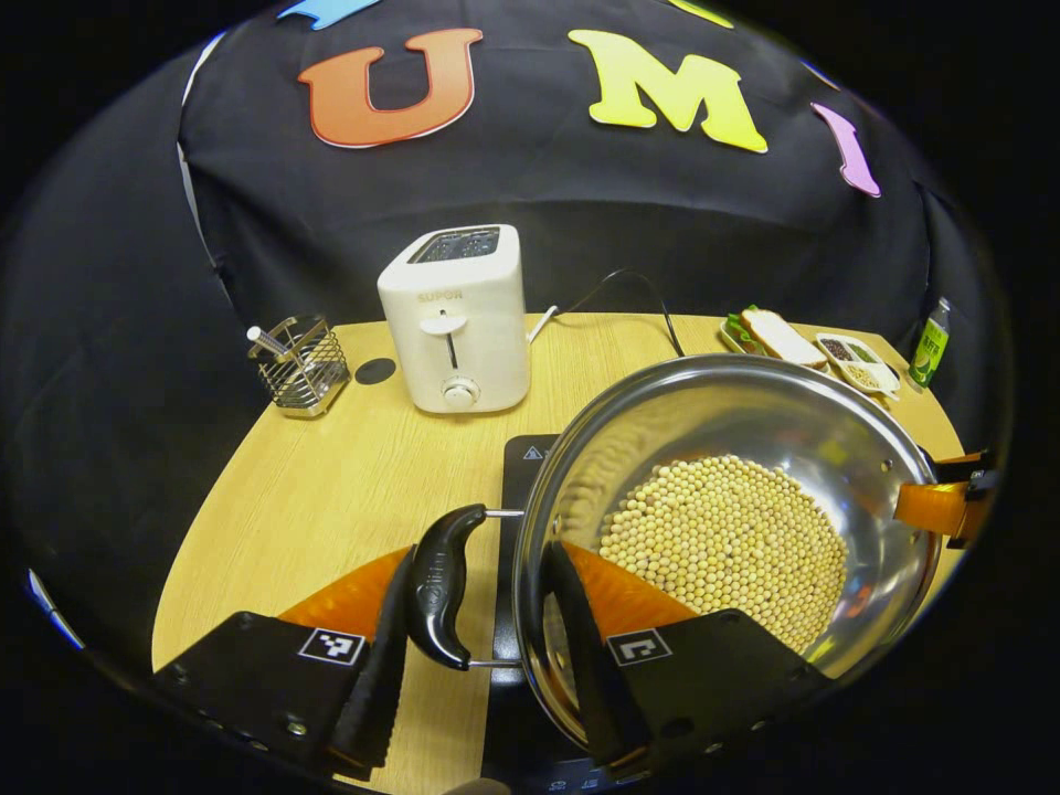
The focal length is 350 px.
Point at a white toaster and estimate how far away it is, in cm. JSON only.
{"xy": [448, 285], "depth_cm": 24.0}
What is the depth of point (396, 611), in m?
0.091
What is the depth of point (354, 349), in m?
0.451
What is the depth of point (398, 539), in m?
0.232
